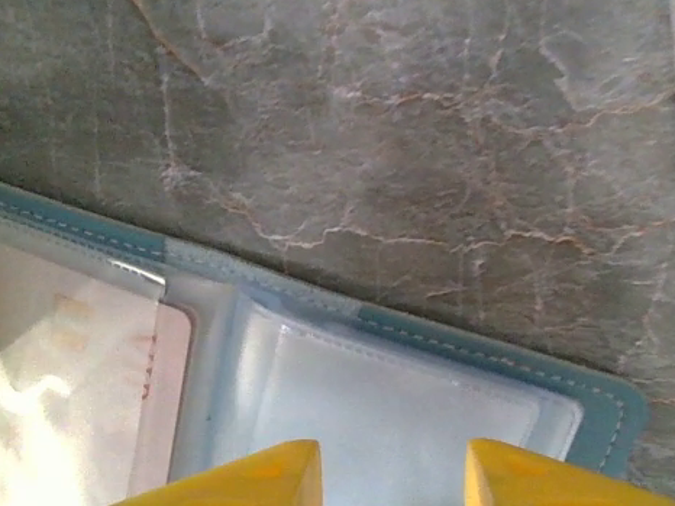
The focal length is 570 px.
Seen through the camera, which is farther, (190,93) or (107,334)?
(107,334)

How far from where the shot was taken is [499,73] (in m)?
0.10

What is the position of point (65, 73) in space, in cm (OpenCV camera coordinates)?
(-5.4, -3.6, 11.7)

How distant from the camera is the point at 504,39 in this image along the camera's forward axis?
94 millimetres

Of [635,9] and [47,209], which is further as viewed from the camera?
[47,209]

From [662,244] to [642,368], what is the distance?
0.083 ft

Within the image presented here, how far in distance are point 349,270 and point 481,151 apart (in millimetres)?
35

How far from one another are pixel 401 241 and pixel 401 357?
0.081ft

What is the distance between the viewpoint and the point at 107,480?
141mm

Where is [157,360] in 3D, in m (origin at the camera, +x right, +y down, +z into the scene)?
(-0.040, 0.024, 0.130)

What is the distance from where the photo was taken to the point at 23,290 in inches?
5.38

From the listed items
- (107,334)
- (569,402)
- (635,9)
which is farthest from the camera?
(107,334)

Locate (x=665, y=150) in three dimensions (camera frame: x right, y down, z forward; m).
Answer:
(0.056, -0.018, 0.092)

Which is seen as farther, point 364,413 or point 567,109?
point 364,413

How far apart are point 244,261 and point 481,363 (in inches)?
2.08

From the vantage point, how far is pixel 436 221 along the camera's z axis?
0.349 ft

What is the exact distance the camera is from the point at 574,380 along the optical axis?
0.11 metres

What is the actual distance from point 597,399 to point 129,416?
4.08 inches

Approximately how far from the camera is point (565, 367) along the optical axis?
0.11 m

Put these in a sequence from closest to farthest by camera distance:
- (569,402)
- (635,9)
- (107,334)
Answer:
1. (635,9)
2. (569,402)
3. (107,334)

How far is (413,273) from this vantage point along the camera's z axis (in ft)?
0.36

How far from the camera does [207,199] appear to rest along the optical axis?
0.12 metres

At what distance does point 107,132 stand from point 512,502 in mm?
101
